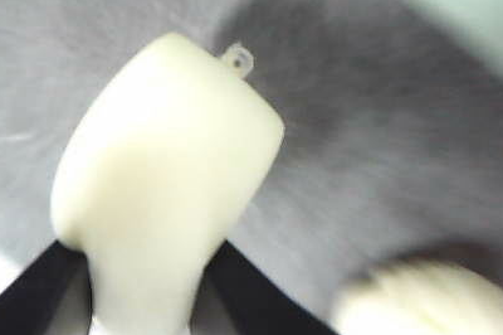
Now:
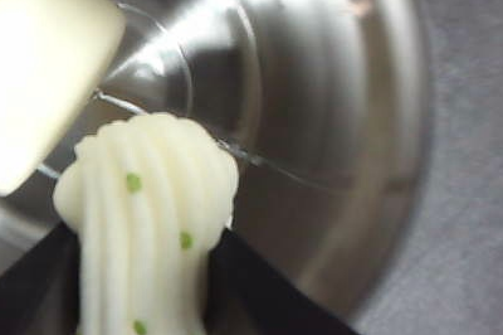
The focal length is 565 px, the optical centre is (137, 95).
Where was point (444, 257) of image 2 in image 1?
out of view
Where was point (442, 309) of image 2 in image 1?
out of view
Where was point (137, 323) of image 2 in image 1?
out of view
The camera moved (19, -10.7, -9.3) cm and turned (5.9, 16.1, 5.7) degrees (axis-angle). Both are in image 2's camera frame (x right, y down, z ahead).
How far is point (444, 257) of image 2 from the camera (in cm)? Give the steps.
In image 1: out of view, so can't triangulate
Estimated depth: about 28.7 cm
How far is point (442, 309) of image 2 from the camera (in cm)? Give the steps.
In image 1: out of view, so can't triangulate
Estimated depth: about 28.9 cm
